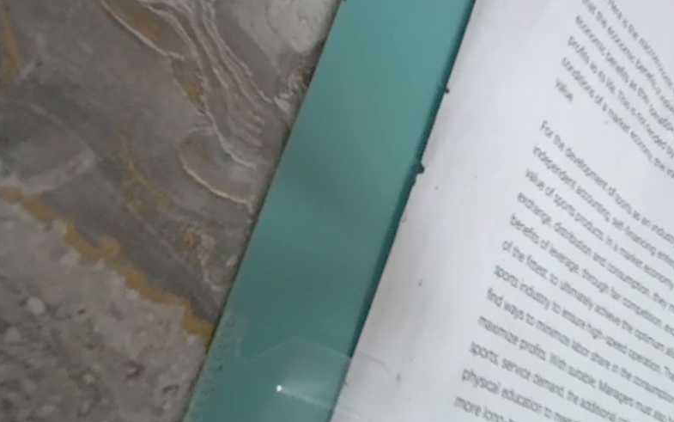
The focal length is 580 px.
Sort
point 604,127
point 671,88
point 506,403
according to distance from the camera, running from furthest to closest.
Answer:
point 671,88, point 604,127, point 506,403

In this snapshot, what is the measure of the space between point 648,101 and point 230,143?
0.141 m

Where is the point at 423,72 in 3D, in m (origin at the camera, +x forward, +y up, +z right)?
(0.136, 0.031, 0.021)

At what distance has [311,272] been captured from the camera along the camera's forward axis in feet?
0.393

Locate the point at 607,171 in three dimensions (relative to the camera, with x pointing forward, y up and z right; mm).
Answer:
(170, 11, 81)

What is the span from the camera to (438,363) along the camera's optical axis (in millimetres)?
136

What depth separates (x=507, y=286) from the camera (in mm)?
148

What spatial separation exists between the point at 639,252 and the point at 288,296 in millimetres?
121

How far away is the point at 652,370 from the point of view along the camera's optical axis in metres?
0.181

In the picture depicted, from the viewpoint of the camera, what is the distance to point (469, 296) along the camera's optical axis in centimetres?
14.1

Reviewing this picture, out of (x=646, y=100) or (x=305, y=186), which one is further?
(x=646, y=100)

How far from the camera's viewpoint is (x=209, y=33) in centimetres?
11.1

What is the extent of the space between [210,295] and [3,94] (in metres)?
0.047

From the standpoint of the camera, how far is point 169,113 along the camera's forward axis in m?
0.106

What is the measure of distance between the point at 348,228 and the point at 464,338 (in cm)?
4.1

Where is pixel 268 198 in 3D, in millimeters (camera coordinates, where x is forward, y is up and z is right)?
(116, 2, -14)

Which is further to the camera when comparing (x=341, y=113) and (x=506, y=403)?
(x=506, y=403)

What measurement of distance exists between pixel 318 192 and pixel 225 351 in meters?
0.035

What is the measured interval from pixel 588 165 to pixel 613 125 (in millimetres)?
17

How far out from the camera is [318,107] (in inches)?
4.78

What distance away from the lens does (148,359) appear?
0.104 m

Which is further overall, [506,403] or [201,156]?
[506,403]

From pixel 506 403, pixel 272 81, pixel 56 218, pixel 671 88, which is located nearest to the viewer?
pixel 56 218
